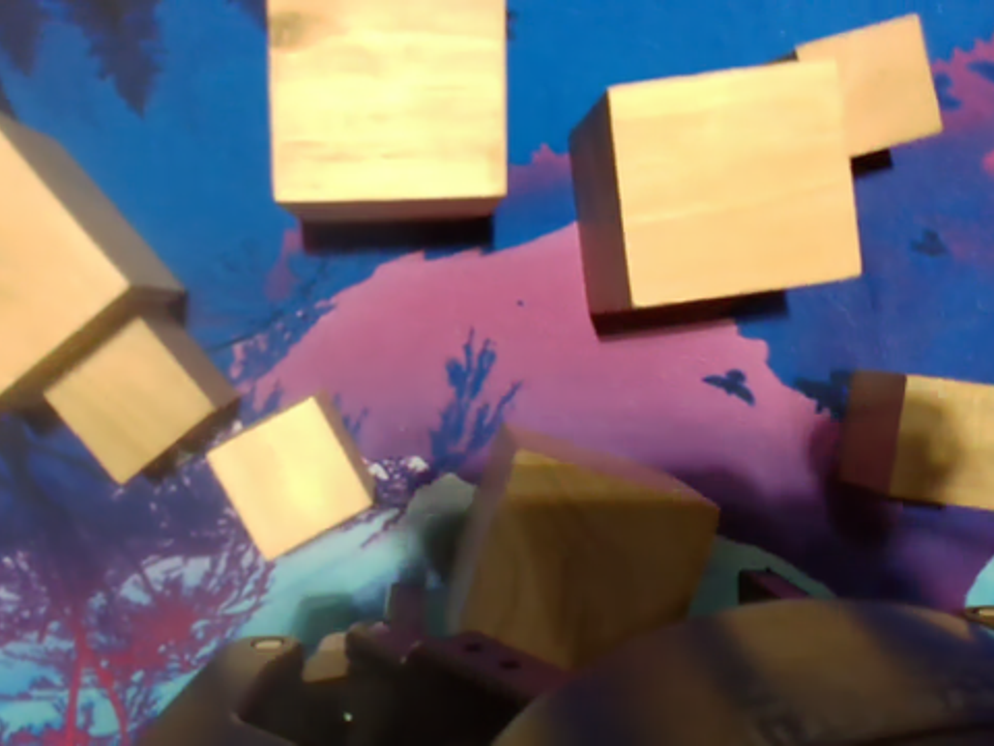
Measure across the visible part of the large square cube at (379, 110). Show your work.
Actual span ≈ 5.0 cm
Opposite edges: (272, 110), (506, 110)
Span in pixels = 506 - 272 = 234 px
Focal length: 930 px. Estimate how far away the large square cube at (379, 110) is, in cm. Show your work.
Distance from the camera = focal length · actual span / span in pixels = 930 · 5.0 / 234 = 19.9 cm
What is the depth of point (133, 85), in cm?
24.5
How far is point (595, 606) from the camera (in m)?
0.204
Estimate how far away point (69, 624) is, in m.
0.252
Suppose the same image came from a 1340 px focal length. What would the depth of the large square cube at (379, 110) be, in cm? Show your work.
Distance from the camera = focal length · actual span / span in pixels = 1340 · 5.0 / 234 = 28.6 cm
